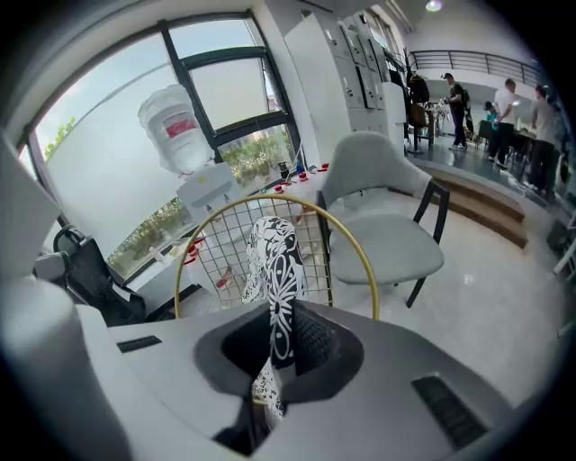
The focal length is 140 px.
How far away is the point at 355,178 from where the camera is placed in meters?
0.591

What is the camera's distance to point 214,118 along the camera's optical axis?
0.961m

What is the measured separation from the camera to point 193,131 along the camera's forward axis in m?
0.507

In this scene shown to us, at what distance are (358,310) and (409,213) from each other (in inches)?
43.71

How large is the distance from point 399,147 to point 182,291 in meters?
3.043

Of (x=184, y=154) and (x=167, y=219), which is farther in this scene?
(x=167, y=219)

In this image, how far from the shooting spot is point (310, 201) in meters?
1.171

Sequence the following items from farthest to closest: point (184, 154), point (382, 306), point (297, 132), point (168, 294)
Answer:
point (297, 132) > point (168, 294) > point (382, 306) > point (184, 154)

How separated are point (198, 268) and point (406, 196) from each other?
2.115 metres

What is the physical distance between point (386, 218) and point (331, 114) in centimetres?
100.0

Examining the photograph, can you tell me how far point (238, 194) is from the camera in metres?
0.731

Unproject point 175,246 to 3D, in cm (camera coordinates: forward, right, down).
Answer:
(106.6, -101.8, 13.4)

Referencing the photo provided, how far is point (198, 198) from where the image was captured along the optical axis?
24.19 inches

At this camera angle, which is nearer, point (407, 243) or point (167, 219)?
point (407, 243)

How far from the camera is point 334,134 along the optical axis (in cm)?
102.1

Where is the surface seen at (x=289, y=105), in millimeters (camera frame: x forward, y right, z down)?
(1140, 46, -1345)

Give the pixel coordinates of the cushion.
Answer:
(273,257)

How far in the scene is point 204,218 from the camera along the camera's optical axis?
68.1 centimetres
